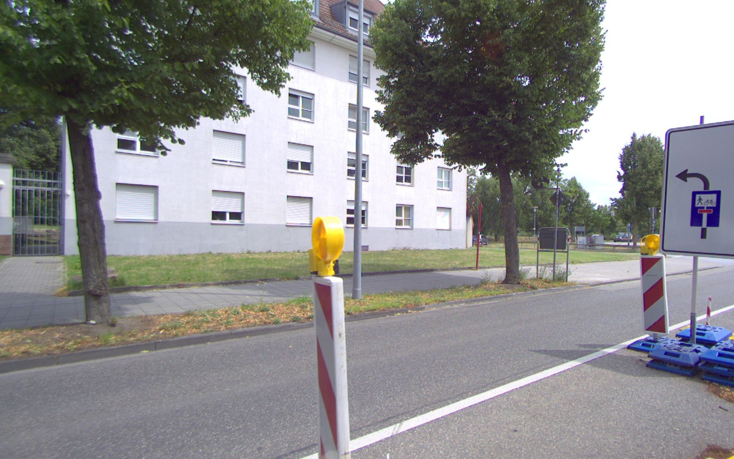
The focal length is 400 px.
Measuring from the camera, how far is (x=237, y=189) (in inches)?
764

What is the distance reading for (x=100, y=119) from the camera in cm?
570

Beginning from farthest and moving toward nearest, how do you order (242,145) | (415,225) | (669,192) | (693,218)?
(415,225) → (242,145) → (669,192) → (693,218)

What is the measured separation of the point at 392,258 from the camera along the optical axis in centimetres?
1639

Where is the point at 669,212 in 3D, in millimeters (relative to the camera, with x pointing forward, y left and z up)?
(5198, -4001, 217)

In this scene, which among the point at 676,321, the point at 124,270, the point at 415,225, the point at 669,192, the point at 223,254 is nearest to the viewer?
the point at 669,192

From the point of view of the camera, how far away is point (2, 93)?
5016 mm

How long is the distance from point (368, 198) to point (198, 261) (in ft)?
39.2

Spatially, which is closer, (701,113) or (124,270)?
(701,113)

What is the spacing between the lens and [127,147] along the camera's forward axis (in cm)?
1671

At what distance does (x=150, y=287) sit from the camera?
29.7 feet

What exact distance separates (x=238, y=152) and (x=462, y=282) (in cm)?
1313

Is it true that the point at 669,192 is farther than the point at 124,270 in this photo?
No

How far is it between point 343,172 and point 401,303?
1562 centimetres

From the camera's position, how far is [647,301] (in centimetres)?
557

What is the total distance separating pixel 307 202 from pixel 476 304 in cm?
1458

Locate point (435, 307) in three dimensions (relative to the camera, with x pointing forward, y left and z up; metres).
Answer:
(8.37, -1.46, -1.57)

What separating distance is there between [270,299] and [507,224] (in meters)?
7.01

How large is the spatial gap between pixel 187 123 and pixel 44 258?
1108 cm

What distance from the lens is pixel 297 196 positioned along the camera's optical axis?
21365 mm

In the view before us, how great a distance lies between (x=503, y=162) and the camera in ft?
37.6

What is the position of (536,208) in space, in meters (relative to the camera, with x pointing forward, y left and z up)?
(57.88, -24.77, 2.90)

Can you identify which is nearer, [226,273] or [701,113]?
[701,113]
